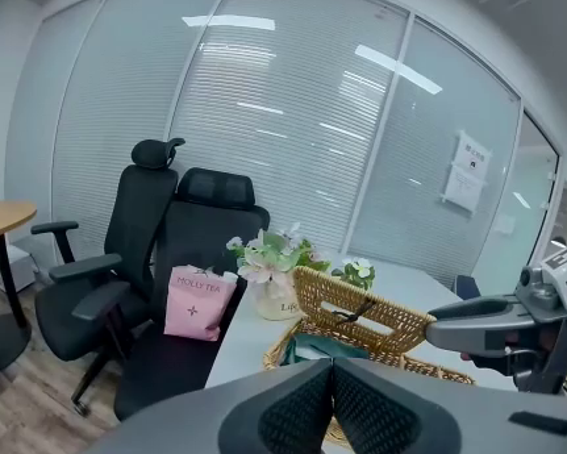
Question: Which is closer to where the photo was taken from, the spot at pixel (x=476, y=327) or the spot at pixel (x=451, y=311)?
Answer: The spot at pixel (x=476, y=327)

Question: the depth at the spot at pixel (x=399, y=332) in cm? A rough figure will do.
Answer: 17 cm

Question: how far between the spot at pixel (x=330, y=252) and the spot at pixel (x=161, y=150)
I need it in cm. A rough figure will do.
Answer: 97 cm

Question: What distance is there between the spot at pixel (x=451, y=311) and the spot at pixel (x=476, y=327) in cm? A rough figure will do.
Answer: 6 cm

Question: Tell me how far into the scene the spot at pixel (x=161, y=150) sits, measured from the camera. I need it in cm. A rough figure will do.
Answer: 85 cm

Question: If I'm looking through this camera, how far away is the spot at pixel (x=240, y=184) in cm? A rough figure will do.
Answer: 97 cm

Question: Is the spot at pixel (x=449, y=254) less than 190 cm from the camera?
Answer: Yep

